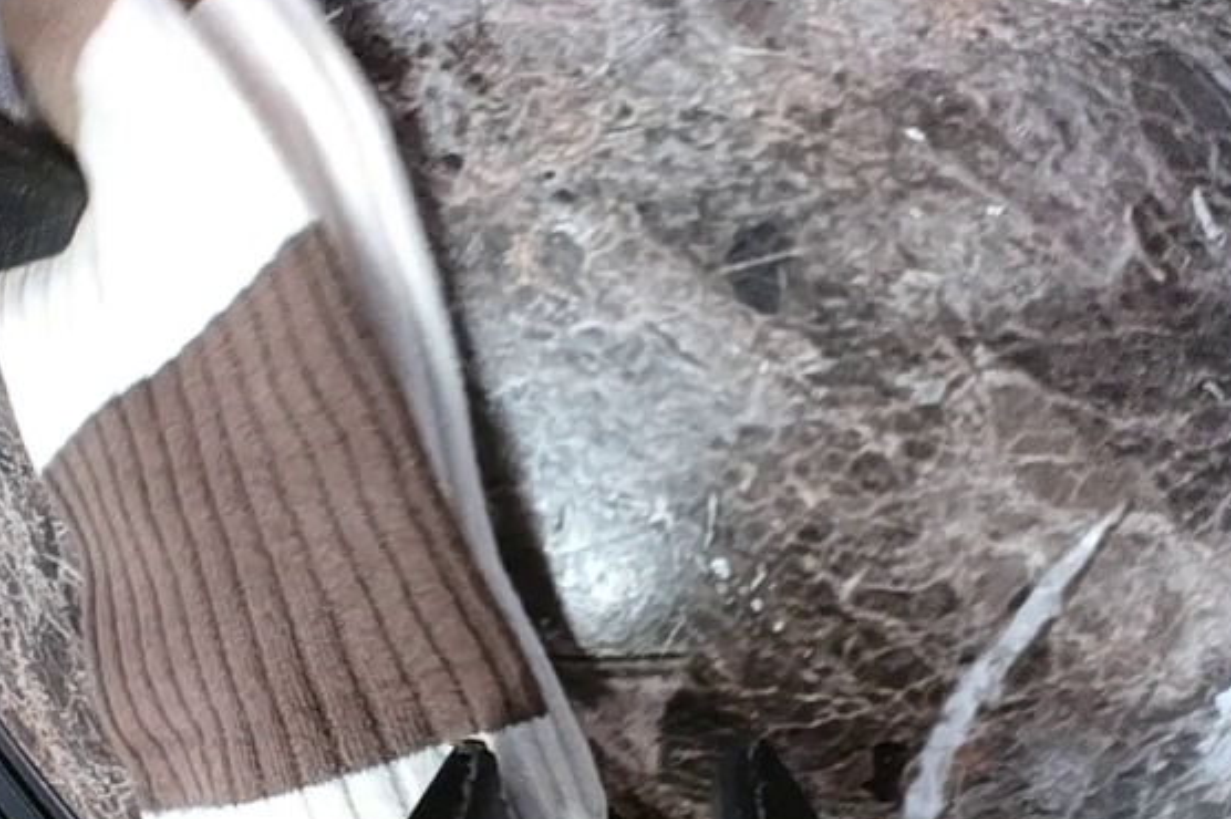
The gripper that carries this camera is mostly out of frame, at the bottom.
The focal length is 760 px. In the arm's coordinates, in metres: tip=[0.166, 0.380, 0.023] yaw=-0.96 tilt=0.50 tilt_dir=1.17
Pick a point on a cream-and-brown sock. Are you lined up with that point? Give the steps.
Cream-and-brown sock: at (304, 625)
Where the gripper would land: (645, 734)
Offset right in the image: about -0.043 m
Offset up in the image: about 0.014 m
Image right, in the arm's axes = (cos(yaw), sin(yaw)) = (cos(-0.96), sin(-0.96)) = (0.574, -0.819)
Image up, in the arm's axes = (-sin(yaw), cos(yaw)) = (0.819, 0.574)
Move = offset right * image right + offset up * image up = -0.043 * (0.574, -0.819) + 0.014 * (0.819, 0.574) = (-0.013, 0.043) m
New position = tip + move = (0.166, 0.380) + (-0.013, 0.043) = (0.153, 0.423) m
Distance to move = sqrt((-0.013)^2 + 0.043^2) = 0.045 m
Lined up (within 0.02 m)? 0.045 >= 0.02, so no
